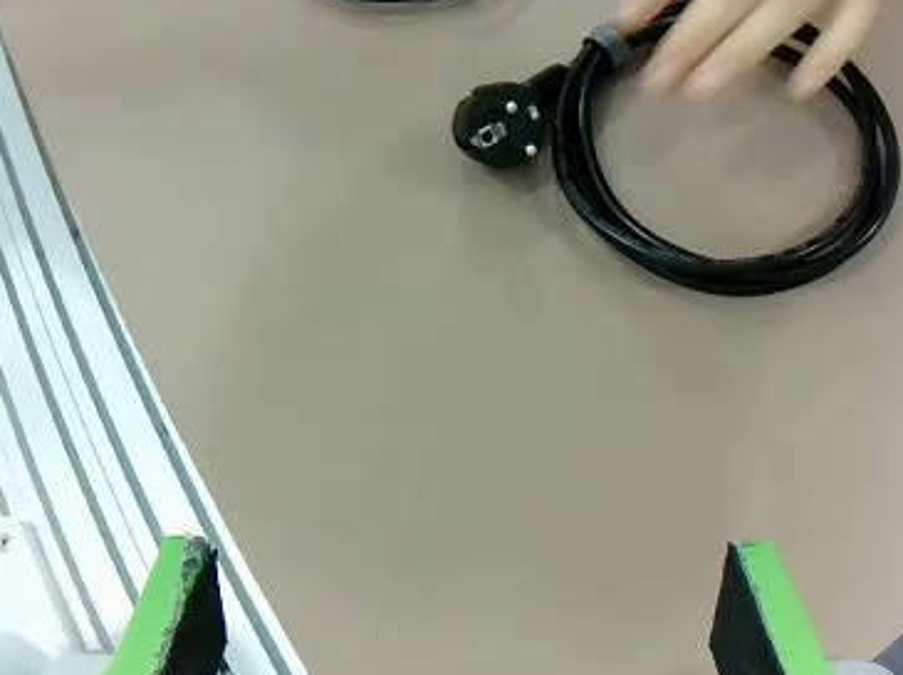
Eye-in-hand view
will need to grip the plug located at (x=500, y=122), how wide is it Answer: 4.2 cm
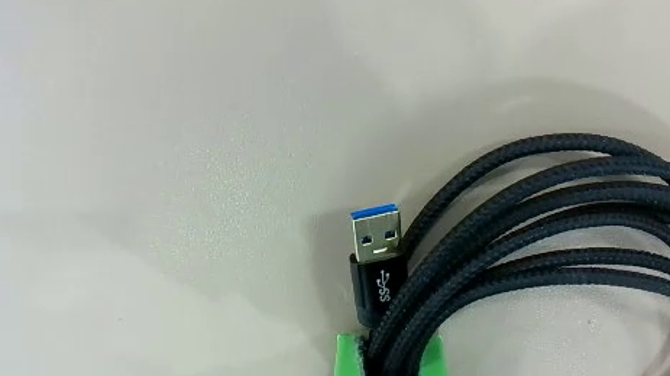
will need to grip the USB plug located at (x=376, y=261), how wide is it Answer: 1.4 cm
